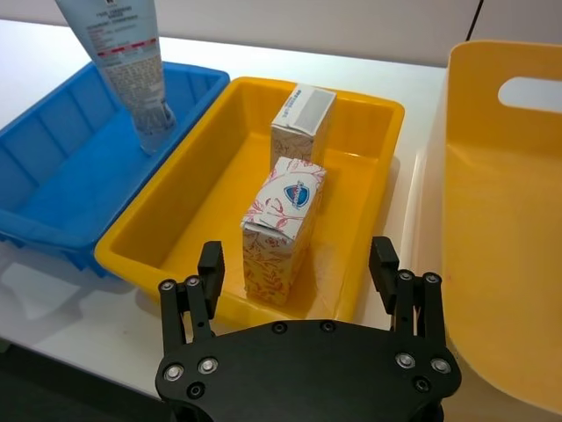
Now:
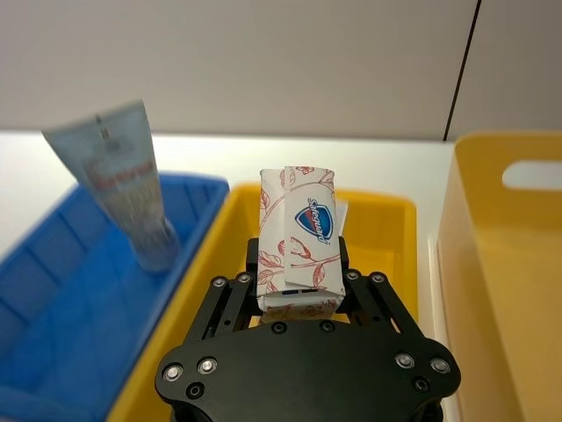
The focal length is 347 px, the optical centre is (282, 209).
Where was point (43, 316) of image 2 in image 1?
[53, 182]
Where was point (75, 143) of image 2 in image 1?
[79, 3]
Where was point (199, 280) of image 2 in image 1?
[191, 155]
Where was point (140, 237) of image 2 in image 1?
[141, 113]
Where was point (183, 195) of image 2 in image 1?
[185, 84]
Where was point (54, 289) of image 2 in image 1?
[63, 162]
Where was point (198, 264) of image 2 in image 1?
[191, 141]
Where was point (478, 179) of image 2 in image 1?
[471, 95]
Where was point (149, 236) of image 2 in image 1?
[149, 113]
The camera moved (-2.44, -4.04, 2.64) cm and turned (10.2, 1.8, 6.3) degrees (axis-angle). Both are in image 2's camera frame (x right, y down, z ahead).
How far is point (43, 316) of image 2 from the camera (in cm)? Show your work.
Same point in image 1: (53, 182)
Lens distortion: small
Corrected for the turn = (53, 182) rotated by (-10.2, -1.8, -6.3) degrees = (37, 271)
Parallax in y = 271 − 316 = -45 px
Pixels from centre = 271 − 209 = 62 px
Depth = (focal length × move down − pixels from centre × move ahead) / parallax = (347 × (-4.04) − 62 × 2.64) / (-45) = (-1401.88 − 163.68) / (-45) = -1565.56 / (-45) = 34.8 cm
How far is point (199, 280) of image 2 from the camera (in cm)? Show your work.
Same point in image 1: (191, 155)
Lens distortion: small
Corrected for the turn = (191, 155) rotated by (-10.2, -1.8, -6.3) degrees = (178, 228)
Parallax in y = 228 − 280 = -52 px
Pixels from centre = 228 − 209 = 19 px
Depth = (focal length × move down − pixels from centre × move ahead) / parallax = (347 × (-4.04) − 19 × 2.64) / (-52) = (-1401.88 − 50.16) / (-52) = -1452.04 / (-52) = 27.9 cm
